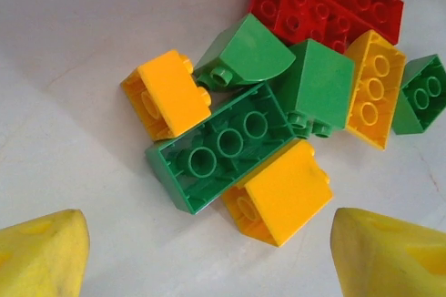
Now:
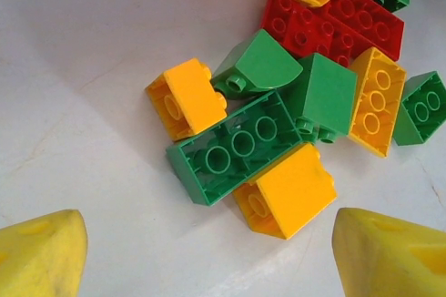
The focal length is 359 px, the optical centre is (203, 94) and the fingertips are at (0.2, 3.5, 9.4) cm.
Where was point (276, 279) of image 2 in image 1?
[268, 284]
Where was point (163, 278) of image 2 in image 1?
[145, 290]
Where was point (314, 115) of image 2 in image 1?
[308, 108]
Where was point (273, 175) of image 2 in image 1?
[264, 177]
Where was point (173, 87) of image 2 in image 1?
[149, 85]
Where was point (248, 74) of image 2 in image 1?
[234, 65]
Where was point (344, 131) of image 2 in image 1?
[340, 124]
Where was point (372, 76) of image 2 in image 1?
[370, 63]
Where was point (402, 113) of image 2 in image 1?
[402, 101]
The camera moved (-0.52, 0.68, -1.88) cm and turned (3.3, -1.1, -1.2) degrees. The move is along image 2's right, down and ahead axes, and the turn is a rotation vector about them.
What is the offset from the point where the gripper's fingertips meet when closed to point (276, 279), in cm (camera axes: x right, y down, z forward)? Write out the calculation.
Match in image 1: (268, 284)
Lens distortion: small
With the camera's turn undone = (268, 284) rotated by (-3.3, 1.1, 1.2) degrees = (273, 314)
Disparity in y = 314 - 279 = 35 px
Pixels from centre = 314 - 94 = 220 px
Depth = (focal length * move down - pixels from centre * move ahead) / disparity = (359 * 0.68 - 220 * (-1.88)) / 35 = (244.12 - (-413.6)) / 35 = 657.72 / 35 = 18.8 cm
Right of the camera = (x - centre x) * depth / focal length = (276 - 203) * 18.8 / 359 = 3.8 cm
Down from the camera = (y - centre y) * depth / focal length = (279 - 94) * 18.8 / 359 = 9.7 cm
Offset = (right, down, depth) - fingertips = (3.8, 9.7, 18.8) - (0.2, 3.5, 9.4) = (3.6, 6.2, 9.4) cm
Would the fingertips close on that exact spot? no
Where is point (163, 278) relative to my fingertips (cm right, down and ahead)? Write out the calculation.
Match in image 1: (145, 290)
Lens distortion: small
With the camera's turn undone = (145, 290) rotated by (-3.3, 1.1, 1.2) degrees = (146, 316)
Disparity in y = 316 - 278 = 38 px
Pixels from centre = 316 - 94 = 222 px
Depth = (focal length * move down - pixels from centre * move ahead) / disparity = (359 * 0.68 - 222 * (-1.88)) / 38 = (244.12 - (-417.36)) / 38 = 661.48 / 38 = 17.4 cm
Right of the camera = (x - centre x) * depth / focal length = (163 - 203) * 17.4 / 359 = -1.9 cm
Down from the camera = (y - centre y) * depth / focal length = (278 - 94) * 17.4 / 359 = 8.9 cm
Offset = (right, down, depth) - fingertips = (-1.9, 8.9, 17.4) - (0.2, 3.5, 9.4) = (-2.1, 5.4, 8.0) cm
Would the fingertips close on that exact spot? no
